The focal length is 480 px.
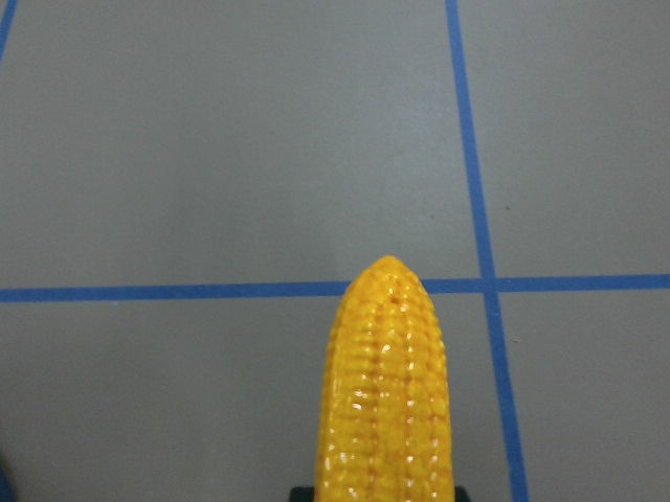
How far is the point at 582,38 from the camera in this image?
40.1cm

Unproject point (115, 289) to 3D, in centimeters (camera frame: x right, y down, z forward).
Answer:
(-15.5, 2.8, 34.1)

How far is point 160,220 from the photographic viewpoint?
1.176 ft

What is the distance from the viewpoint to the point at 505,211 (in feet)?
1.148

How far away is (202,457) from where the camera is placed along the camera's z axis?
11.86 inches

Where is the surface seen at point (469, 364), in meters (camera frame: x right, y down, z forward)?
(0.087, 0.075, 0.313)

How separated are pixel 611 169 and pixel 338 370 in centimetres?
30.0

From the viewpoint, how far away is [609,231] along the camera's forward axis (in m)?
0.342

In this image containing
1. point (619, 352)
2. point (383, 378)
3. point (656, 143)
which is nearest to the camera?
point (383, 378)

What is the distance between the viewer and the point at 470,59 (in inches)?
15.66

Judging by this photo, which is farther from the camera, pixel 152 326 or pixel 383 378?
pixel 152 326

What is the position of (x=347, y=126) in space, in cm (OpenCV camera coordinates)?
(0.9, -9.7, 37.9)

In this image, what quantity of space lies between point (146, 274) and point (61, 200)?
0.312ft

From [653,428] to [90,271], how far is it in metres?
0.388

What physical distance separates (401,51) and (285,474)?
33.3 cm

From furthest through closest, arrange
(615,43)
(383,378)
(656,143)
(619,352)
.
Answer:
(615,43)
(656,143)
(619,352)
(383,378)

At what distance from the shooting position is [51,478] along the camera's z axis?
30.0 cm

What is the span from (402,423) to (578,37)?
38.8 cm

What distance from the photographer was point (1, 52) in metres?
0.420

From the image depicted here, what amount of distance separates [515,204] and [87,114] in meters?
0.345

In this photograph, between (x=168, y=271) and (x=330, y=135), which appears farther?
(x=330, y=135)

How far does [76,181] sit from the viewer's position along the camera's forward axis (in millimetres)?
372

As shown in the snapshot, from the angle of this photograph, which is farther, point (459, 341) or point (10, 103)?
point (10, 103)
